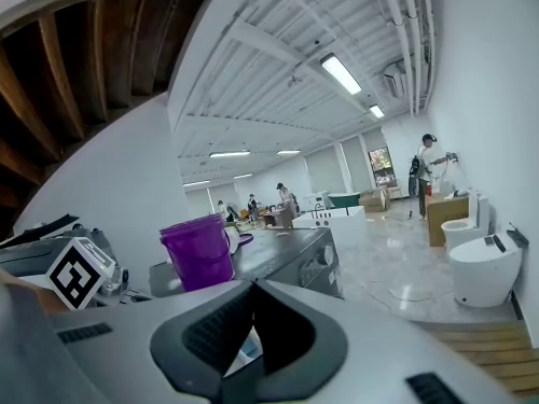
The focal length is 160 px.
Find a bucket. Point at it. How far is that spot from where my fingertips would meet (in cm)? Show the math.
Where the fingertips would meet: pixel (249, 278), depth ~ 10.7 cm
Bucket: pixel (196, 245), depth ~ 32.9 cm
Forward = object depth - fingertip depth = 32.9 - 10.7 = 22.2 cm
Right of the fingertips ~ -12.7 cm
Down from the fingertips ~ 3.9 cm
Total distance = sqrt(forward**2 + right**2 + down**2) = sqrt(22.2**2 + (-12.7)**2 + 3.9**2) = 25.9 cm
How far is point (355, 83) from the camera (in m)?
1.80
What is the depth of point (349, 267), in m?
2.12
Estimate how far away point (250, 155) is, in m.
4.62
